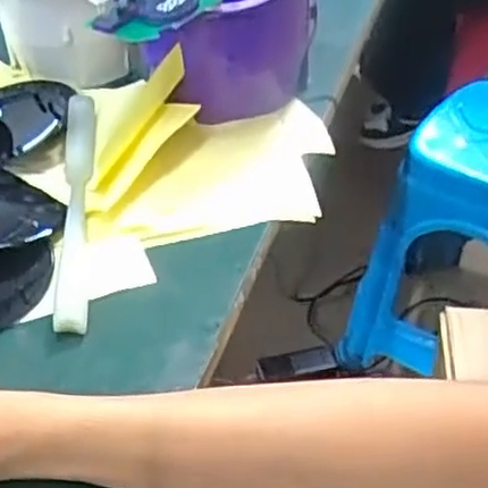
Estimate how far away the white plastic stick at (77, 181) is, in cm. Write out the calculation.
Endpoints: (80, 93), (70, 333)
Real size: about 15.7 cm
Size in pixels = sqrt((80 - 70)^2 + (333 - 93)^2) = 240 px
Focal length: about 780 px
Depth = focal length * real size / size in pixels = 780 * 15.7 / 240 = 51.0 cm
